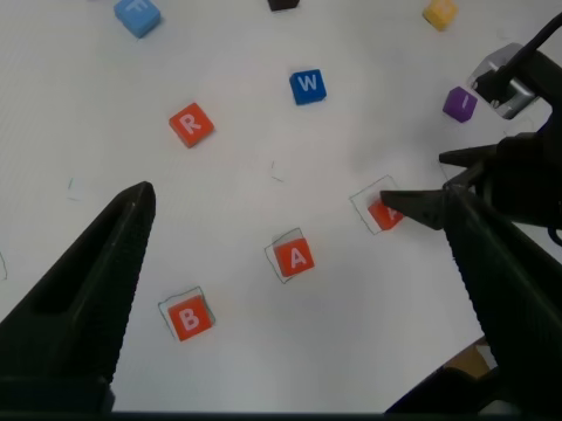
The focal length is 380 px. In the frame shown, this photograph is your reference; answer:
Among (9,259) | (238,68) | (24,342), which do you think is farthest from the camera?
(238,68)

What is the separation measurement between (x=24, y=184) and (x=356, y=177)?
0.313m

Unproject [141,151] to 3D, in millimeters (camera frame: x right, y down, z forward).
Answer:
(-128, -54, 340)

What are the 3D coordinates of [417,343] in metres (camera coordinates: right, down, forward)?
(0.144, 0.140, 0.404)

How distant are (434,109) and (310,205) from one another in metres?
0.198

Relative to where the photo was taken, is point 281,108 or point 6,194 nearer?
point 6,194

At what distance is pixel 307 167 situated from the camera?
0.390m

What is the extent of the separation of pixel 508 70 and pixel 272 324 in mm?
274

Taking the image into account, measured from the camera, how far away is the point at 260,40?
38.9 centimetres

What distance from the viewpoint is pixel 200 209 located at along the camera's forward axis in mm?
351

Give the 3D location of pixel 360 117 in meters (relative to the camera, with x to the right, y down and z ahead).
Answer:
(0.086, -0.102, 0.415)

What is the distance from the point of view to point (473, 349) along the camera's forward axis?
0.438m

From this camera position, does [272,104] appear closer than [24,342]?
No

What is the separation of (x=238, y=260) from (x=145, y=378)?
0.129 metres

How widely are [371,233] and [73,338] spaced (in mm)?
357

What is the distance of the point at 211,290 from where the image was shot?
34.6 cm

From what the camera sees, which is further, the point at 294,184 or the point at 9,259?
the point at 294,184

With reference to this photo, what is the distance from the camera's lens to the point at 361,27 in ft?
1.409

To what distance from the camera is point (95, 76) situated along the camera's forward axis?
0.335m

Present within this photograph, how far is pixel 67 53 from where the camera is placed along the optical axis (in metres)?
0.330

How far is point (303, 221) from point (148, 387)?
207 millimetres

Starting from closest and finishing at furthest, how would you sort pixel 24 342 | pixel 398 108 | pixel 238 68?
pixel 24 342, pixel 238 68, pixel 398 108

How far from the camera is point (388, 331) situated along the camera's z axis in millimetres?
396
